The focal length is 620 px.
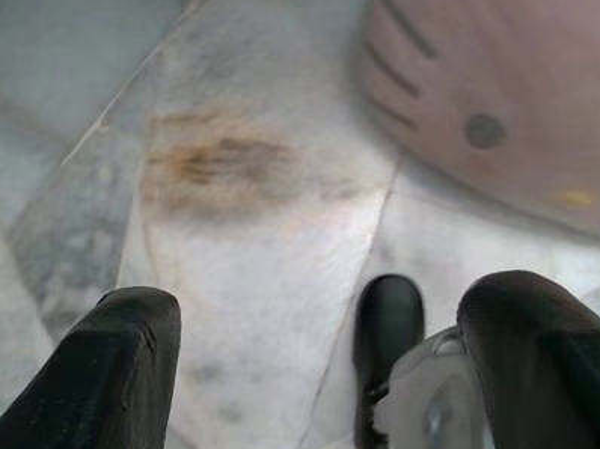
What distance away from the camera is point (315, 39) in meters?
0.64

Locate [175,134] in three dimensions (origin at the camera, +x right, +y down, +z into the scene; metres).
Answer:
(-0.129, -0.092, 0.639)

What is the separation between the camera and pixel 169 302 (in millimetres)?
95

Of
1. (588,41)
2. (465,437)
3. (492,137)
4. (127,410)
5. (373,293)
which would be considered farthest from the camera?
(373,293)

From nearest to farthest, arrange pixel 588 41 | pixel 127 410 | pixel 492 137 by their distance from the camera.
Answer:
1. pixel 127 410
2. pixel 588 41
3. pixel 492 137

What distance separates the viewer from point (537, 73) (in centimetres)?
42.4

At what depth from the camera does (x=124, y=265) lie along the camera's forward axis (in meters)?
0.63

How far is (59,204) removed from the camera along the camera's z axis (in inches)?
24.97

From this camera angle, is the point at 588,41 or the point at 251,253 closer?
the point at 588,41

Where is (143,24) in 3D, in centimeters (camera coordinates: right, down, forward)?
(-16.4, -20.7, 65.0)

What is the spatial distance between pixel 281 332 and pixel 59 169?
287 mm

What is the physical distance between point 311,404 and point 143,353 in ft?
1.84

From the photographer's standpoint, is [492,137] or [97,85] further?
[97,85]

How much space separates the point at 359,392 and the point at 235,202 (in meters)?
0.23

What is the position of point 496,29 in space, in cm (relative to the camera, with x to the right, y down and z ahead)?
(13.0, -12.8, 41.8)

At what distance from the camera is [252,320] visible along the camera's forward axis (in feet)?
2.03

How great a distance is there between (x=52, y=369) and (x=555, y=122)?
0.45 m

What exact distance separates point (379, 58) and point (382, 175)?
13.9cm

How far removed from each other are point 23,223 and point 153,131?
167 millimetres

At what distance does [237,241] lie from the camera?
0.63 m

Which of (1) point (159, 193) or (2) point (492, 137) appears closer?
(2) point (492, 137)

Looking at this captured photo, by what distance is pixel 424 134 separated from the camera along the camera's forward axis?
55.0 cm

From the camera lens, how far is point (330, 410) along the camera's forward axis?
61.0cm
